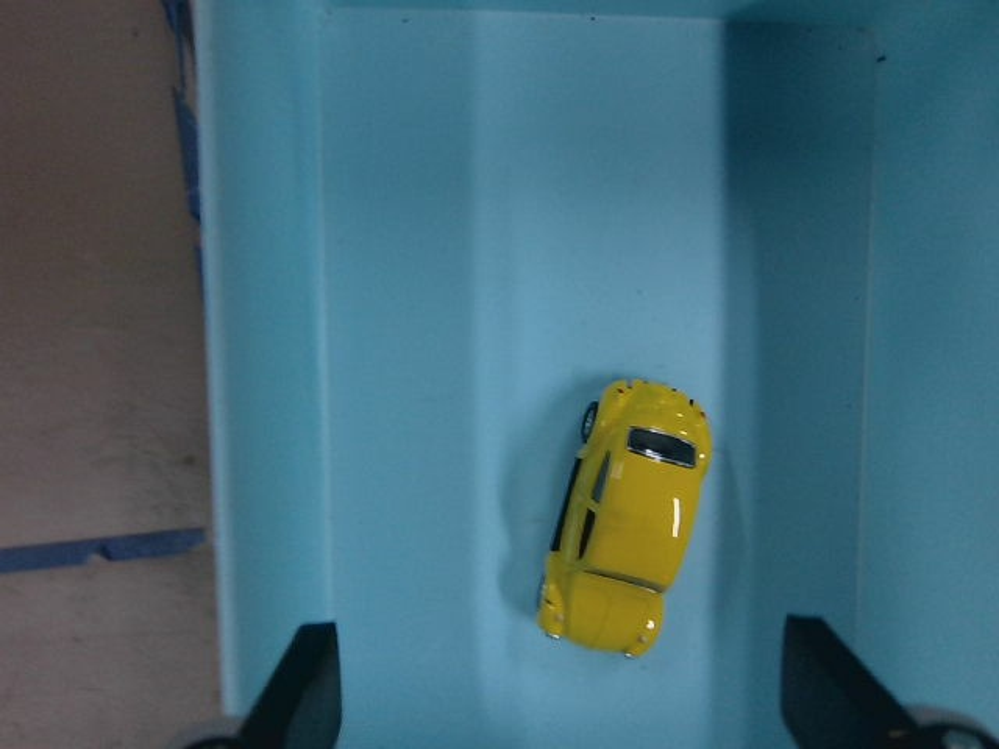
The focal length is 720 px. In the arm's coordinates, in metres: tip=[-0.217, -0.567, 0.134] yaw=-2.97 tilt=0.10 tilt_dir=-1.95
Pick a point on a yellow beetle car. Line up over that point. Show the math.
Yellow beetle car: at (629, 511)
Where the gripper would land: (518, 517)
Offset right in the picture ~ 0.037 m
Offset up in the picture ~ 0.010 m
Picture right, in the arm's axes = (cos(yaw), sin(yaw)) = (cos(-2.97), sin(-2.97)) = (-0.985, -0.171)
Picture up, in the arm's axes = (-sin(yaw), cos(yaw)) = (0.171, -0.985)
Move = offset right * picture right + offset up * picture up = 0.037 * (-0.985, -0.171) + 0.010 * (0.171, -0.985) = (-0.035, -0.016) m
Target = tip + move = (-0.217, -0.567) + (-0.035, -0.016) = (-0.252, -0.583) m
Distance to move = sqrt((-0.035)**2 + (-0.016)**2) = 0.038 m
Lined up already (within 0.02 m)? 0.038 >= 0.02, so no
